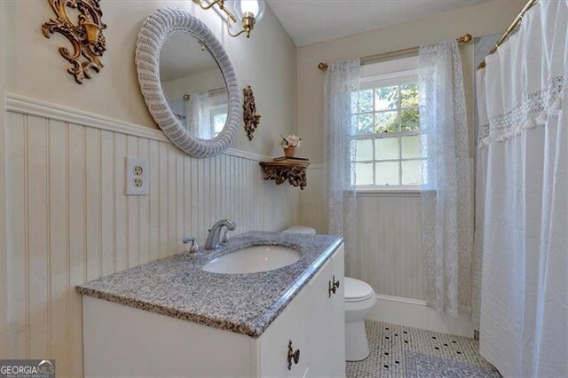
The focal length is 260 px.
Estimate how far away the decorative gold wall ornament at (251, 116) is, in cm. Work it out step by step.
Edge pixels: (249, 85), (251, 141)
True span ~ 33.2 cm
Apparent span = sqrt((251 - 249)**2 + (141 - 85)**2) = 56 px
Depth = focal length * true span / apparent span = 260 * 33.2 / 56 = 154.1 cm
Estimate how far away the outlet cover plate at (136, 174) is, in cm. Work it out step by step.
Edge pixels: (136, 158), (136, 195)
True span ~ 12.5 cm
Apparent span = 195 - 158 = 37 px
Depth = focal length * true span / apparent span = 260 * 12.5 / 37 = 87.8 cm
